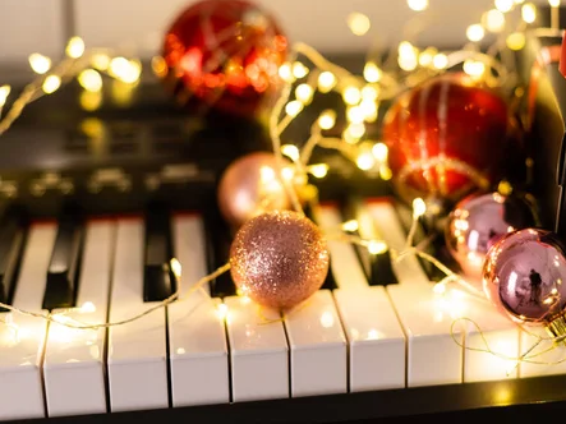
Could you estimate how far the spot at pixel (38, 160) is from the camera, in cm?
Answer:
70.6 centimetres.
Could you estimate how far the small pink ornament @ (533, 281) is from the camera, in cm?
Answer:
61.1 centimetres.
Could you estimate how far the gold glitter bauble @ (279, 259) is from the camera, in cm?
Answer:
62.1 centimetres.
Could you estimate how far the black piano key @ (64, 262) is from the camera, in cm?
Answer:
66.1 centimetres.
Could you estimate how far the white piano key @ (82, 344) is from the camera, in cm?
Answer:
60.7 centimetres.
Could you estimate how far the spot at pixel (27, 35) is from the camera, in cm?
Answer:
83.8 centimetres.
